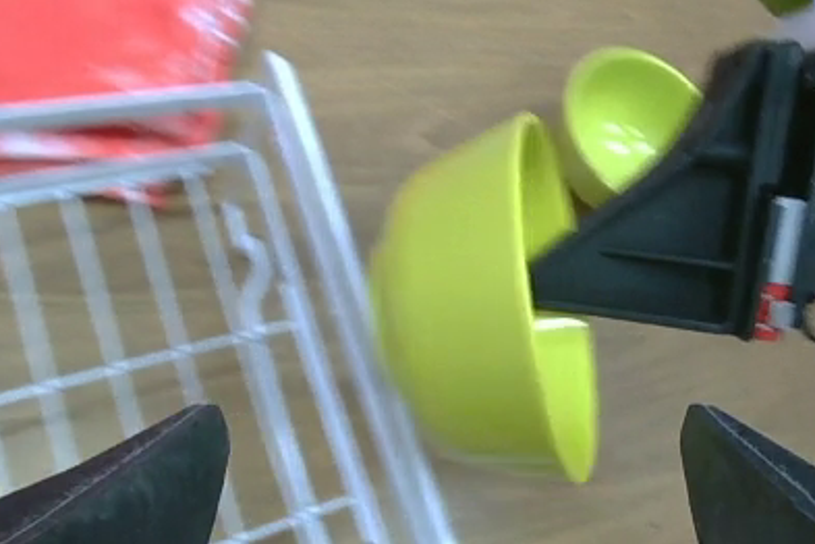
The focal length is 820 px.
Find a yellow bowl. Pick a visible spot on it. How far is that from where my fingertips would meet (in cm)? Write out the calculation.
Where the fingertips would meet: pixel (451, 428), depth ≈ 14.9 cm
Yellow bowl: pixel (496, 376), depth ≈ 20.5 cm
Ahead = object depth - fingertip depth = 20.5 - 14.9 = 5.6 cm
Right of the fingertips ≈ 0.9 cm
Down from the fingertips ≈ -0.6 cm
Straight-line distance = sqrt(ahead^2 + right^2 + down^2) = sqrt(5.6^2 + 0.9^2 + (-0.6)^2) = 5.7 cm
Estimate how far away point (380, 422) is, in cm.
31.2
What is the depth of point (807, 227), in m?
0.265
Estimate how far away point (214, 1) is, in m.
0.420
